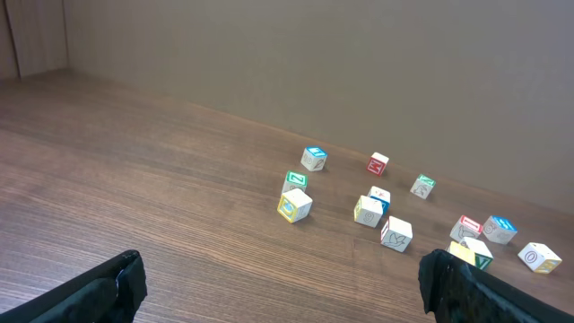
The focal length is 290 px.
the airplane cube seen at x=397, y=229 distance from viewpoint: 15 inches
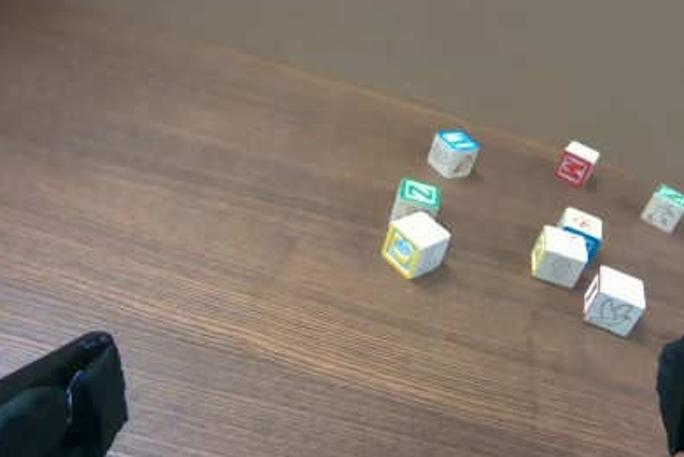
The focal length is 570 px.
the airplane cube seen at x=616, y=291 distance from viewpoint: 15 inches
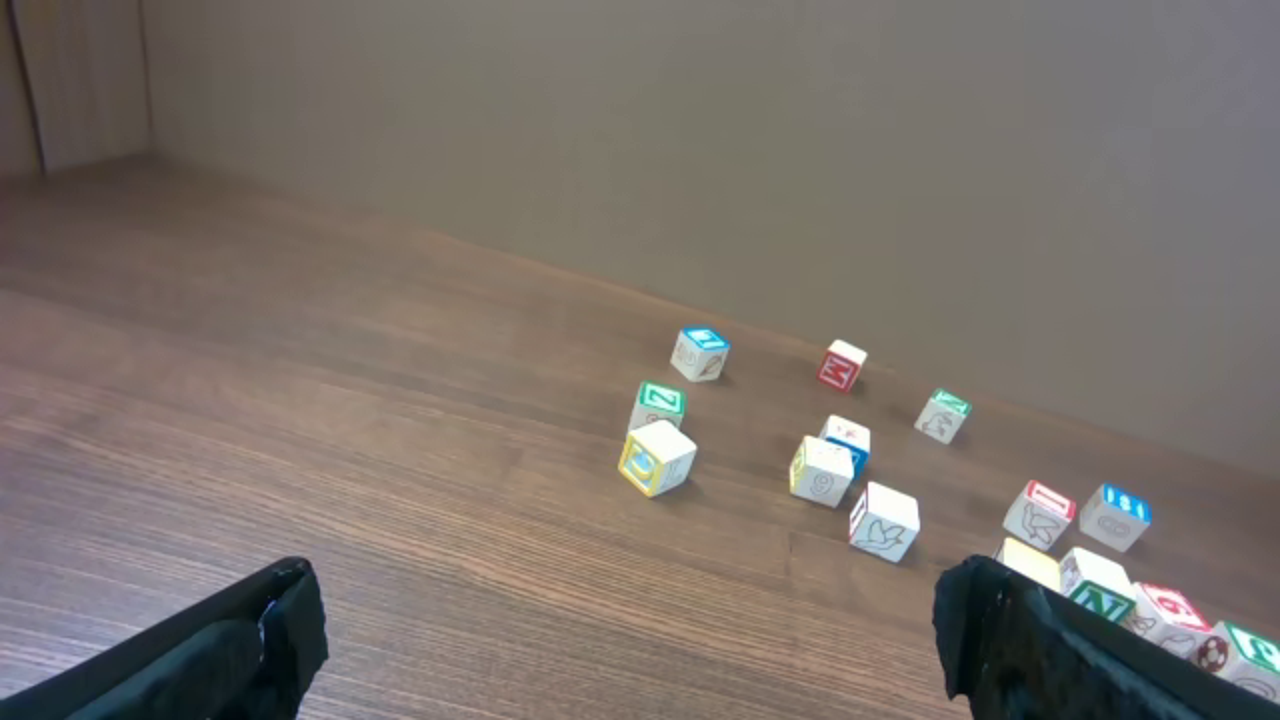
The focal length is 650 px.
the airplane cube seen at x=887, y=511 distance from viewpoint: 15 inches
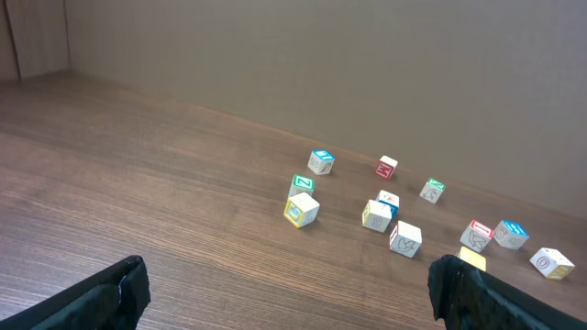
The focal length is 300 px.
the airplane cube seen at x=406, y=234 distance from viewpoint: 15 inches
